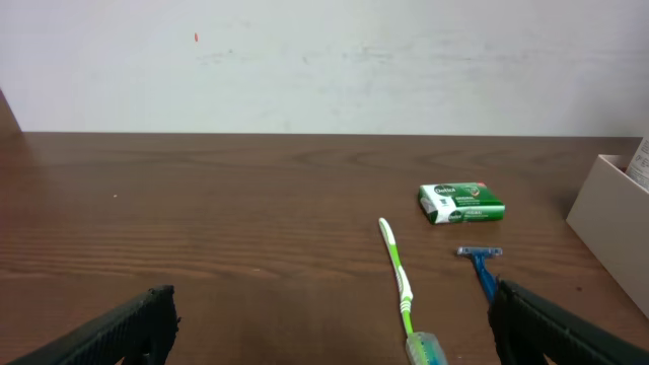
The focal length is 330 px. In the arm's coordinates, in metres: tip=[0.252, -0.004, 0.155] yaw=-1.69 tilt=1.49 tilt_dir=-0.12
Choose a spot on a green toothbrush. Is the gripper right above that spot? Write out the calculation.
Green toothbrush: pixel (427, 345)
Where the gripper would land: below the picture
Offset right in the picture ≈ 0.083 m
Offset up in the picture ≈ 0.087 m
Picture right, in the arm's axes = (cos(yaw), sin(yaw)) = (cos(-1.69), sin(-1.69)) = (-0.119, -0.993)
Picture up, in the arm's axes = (-sin(yaw), cos(yaw)) = (0.993, -0.119)
Move = offset right * picture right + offset up * picture up = 0.083 * (-0.119, -0.993) + 0.087 * (0.993, -0.119) = (0.077, -0.093) m
New position = tip + move = (0.252, -0.004) + (0.077, -0.093) = (0.329, -0.097) m
Distance to move = sqrt(0.077^2 + (-0.093)^2) = 0.121 m
Lined up (within 0.02 m)? 0.121 >= 0.02, so no
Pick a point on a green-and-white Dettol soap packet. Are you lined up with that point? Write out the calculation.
Green-and-white Dettol soap packet: pixel (462, 202)
Where the gripper would land: below the picture
Offset right in the picture ≈ 0.165 m
Offset up in the picture ≈ 0.255 m
Picture right, in the arm's axes = (cos(yaw), sin(yaw)) = (cos(-1.69), sin(-1.69)) = (-0.119, -0.993)
Picture up, in the arm's axes = (-sin(yaw), cos(yaw)) = (0.993, -0.119)
Move = offset right * picture right + offset up * picture up = 0.165 * (-0.119, -0.993) + 0.255 * (0.993, -0.119) = (0.234, -0.194) m
New position = tip + move = (0.252, -0.004) + (0.234, -0.194) = (0.486, -0.198) m
Distance to move = sqrt(0.234^2 + (-0.194)^2) = 0.304 m
Lined up (within 0.02 m)? 0.304 >= 0.02, so no
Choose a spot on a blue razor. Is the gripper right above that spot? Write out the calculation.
Blue razor: pixel (477, 253)
Where the gripper would land: below the picture
Offset right in the picture ≈ 0.162 m
Offset up in the picture ≈ 0.190 m
Picture right, in the arm's axes = (cos(yaw), sin(yaw)) = (cos(-1.69), sin(-1.69)) = (-0.119, -0.993)
Picture up, in the arm's axes = (-sin(yaw), cos(yaw)) = (0.993, -0.119)
Move = offset right * picture right + offset up * picture up = 0.162 * (-0.119, -0.993) + 0.190 * (0.993, -0.119) = (0.169, -0.183) m
New position = tip + move = (0.252, -0.004) + (0.169, -0.183) = (0.421, -0.187) m
Distance to move = sqrt(0.169^2 + (-0.183)^2) = 0.249 m
Lined up (within 0.02 m)? 0.249 >= 0.02, so no
